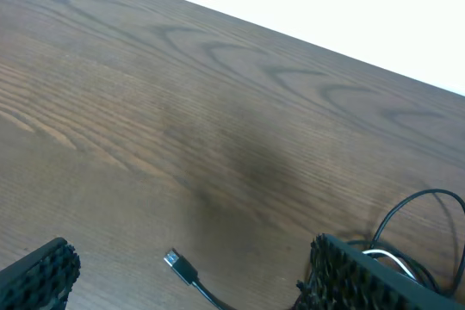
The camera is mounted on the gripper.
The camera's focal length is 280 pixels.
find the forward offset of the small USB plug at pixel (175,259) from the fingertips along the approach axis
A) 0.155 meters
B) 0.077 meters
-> A
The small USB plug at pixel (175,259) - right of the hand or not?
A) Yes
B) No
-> B
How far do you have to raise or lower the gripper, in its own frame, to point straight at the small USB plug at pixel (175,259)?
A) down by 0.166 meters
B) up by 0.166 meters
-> A
